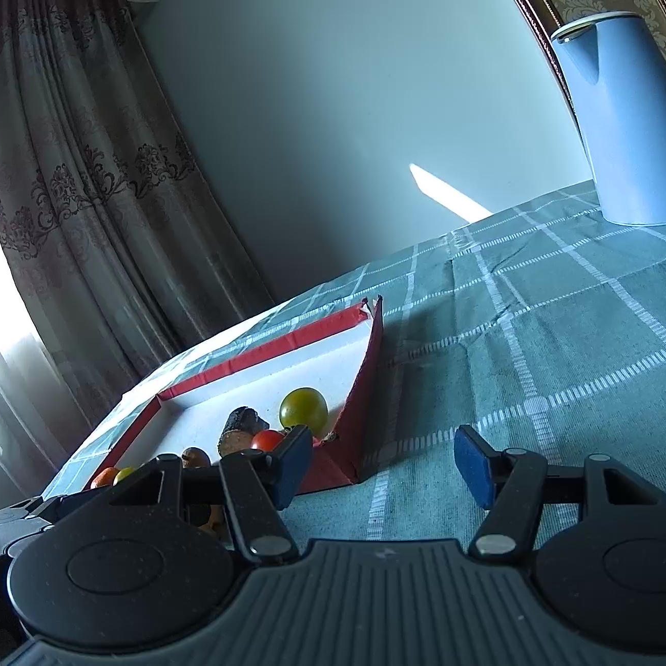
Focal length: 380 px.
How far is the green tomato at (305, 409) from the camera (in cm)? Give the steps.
True size ≈ 3.4 cm
Endpoints: (281, 403), (327, 416)
Size in the image = √((327 − 281)² + (416 − 403)²) = 48 px
Distance from the camera = focal length × true size / size in the image = 380 × 3.4 / 48 = 26.9 cm
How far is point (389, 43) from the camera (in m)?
0.837
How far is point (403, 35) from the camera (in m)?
0.812
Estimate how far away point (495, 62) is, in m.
0.770
